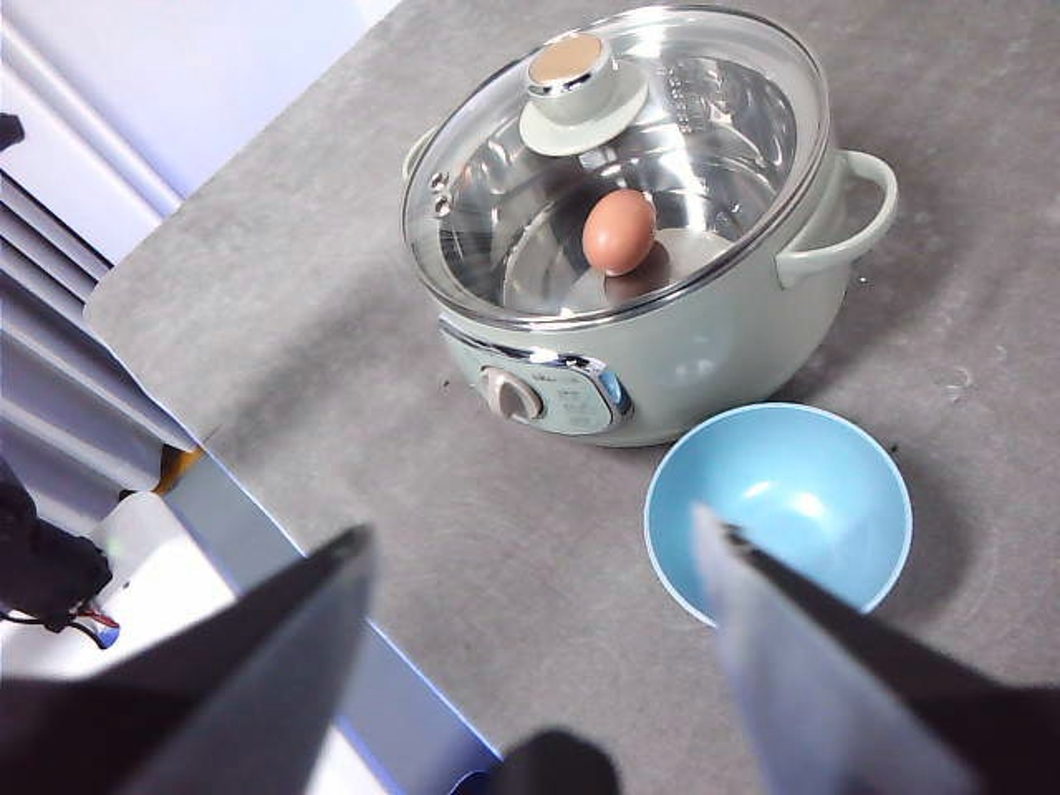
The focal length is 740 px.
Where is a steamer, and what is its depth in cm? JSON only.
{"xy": [694, 358], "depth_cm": 37.2}
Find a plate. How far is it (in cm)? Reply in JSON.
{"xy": [779, 504], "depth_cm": 39.9}
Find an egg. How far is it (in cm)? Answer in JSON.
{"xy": [620, 229], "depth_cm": 44.9}
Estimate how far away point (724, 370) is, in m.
0.384
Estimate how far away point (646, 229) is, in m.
0.453
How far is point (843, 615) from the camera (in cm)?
9.7
